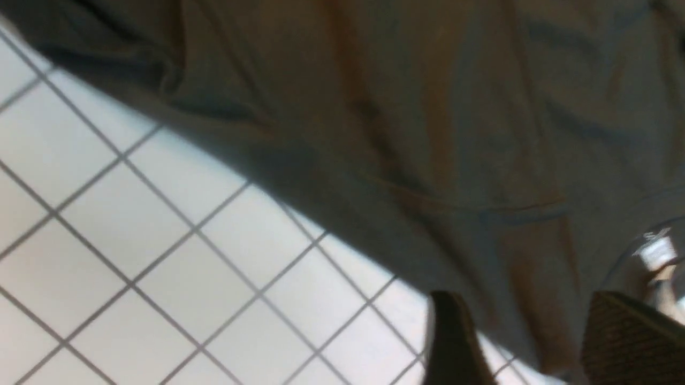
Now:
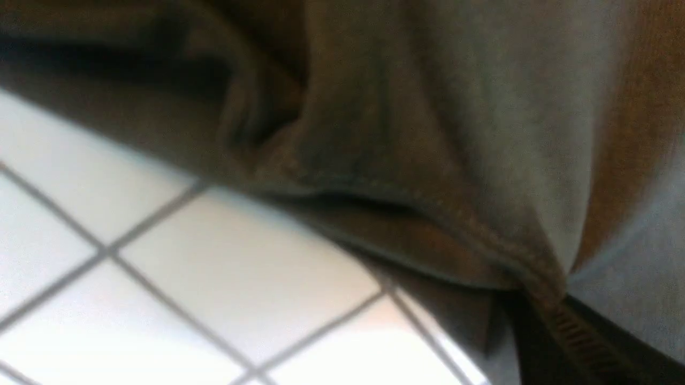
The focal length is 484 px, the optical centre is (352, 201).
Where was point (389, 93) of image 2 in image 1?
[252, 79]
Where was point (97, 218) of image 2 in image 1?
[126, 141]
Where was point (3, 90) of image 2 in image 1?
[89, 85]
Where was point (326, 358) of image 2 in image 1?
[241, 216]
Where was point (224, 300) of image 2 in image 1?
[186, 183]
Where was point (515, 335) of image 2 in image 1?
on the gripper
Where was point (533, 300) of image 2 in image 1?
on the gripper
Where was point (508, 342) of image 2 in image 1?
on the gripper
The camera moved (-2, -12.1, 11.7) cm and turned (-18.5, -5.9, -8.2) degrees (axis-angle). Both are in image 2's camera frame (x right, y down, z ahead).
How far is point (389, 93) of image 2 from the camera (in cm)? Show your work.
Same point in image 1: (252, 79)
Lens distortion: small
Corrected for the turn = (252, 79) rotated by (18.5, 5.9, 8.2) degrees = (325, -117)
Shift in y = -117 - 93 = -210 px
Pixels from centre = -117 - 201 = -318 px
Depth = (focal length * move down - pixels from centre * move ahead) / shift = (484 * (-12.1) - (-318) * 11.7) / (-210) = (-5856.4 - (-3720.6)) / (-210) = -2135.8 / (-210) = 10.2 cm
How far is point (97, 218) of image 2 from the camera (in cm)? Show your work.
Same point in image 1: (126, 141)
Lens distortion: small
Corrected for the turn = (126, 141) rotated by (18.5, 5.9, 8.2) degrees = (187, -55)
Shift in y = -55 - 218 = -273 px
Pixels from centre = -55 - 201 = -256 px
Depth = (focal length * move down - pixels from centre * move ahead) / shift = (484 * (-12.1) - (-256) * 11.7) / (-273) = (-5856.4 - (-2995.2)) / (-273) = -2861.2 / (-273) = 10.5 cm
